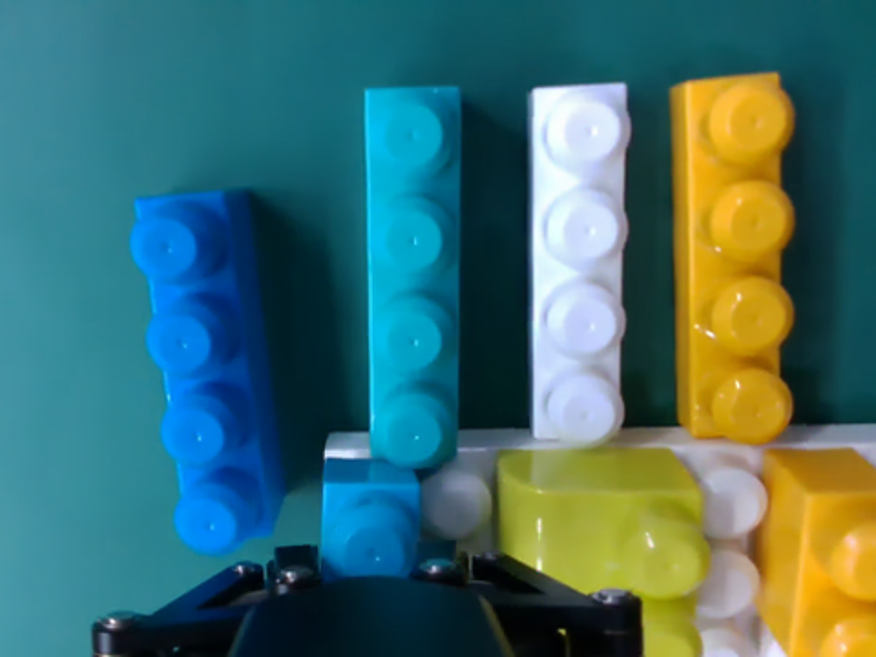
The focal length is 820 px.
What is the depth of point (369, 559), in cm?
22.2
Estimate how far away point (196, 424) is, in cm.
27.5
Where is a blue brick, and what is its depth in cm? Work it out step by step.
Pixel: (192, 239)
Endpoints: (186, 196), (230, 549)
Size in the image = √((230 - 186)² + (549 - 196)²) = 356 px
Actual size ≈ 12.0 cm
Depth = focal length × actual size / size in the image = 820 × 12.0 / 356 = 27.6 cm
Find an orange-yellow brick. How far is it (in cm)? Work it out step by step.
Pixel: (730, 110)
Endpoints: (731, 78), (740, 441)
Size in the image = √((740 - 731)² + (441 - 78)²) = 363 px
Actual size ≈ 12.3 cm
Depth = focal length × actual size / size in the image = 820 × 12.3 / 363 = 27.8 cm
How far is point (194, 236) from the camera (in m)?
0.26
